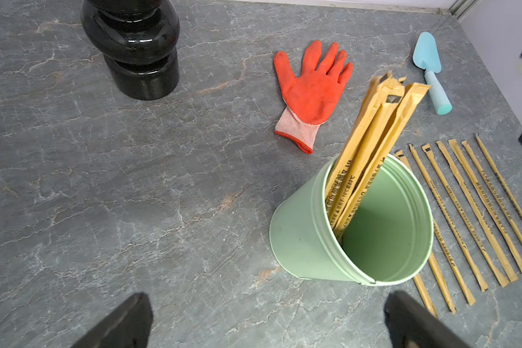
Q: If someone wrongly assumed the red glove and the mint-green cup were equally far from the camera, would they overestimate or underestimate how big the mint-green cup is compared with the red glove?
A: overestimate
Q: Is the strip of image to the left of the mint-green cup wider than the strip to its right?
A: yes
Q: Reading the photo row by row from the bottom, which of the mint-green cup or the red glove would you reach first?
A: the mint-green cup
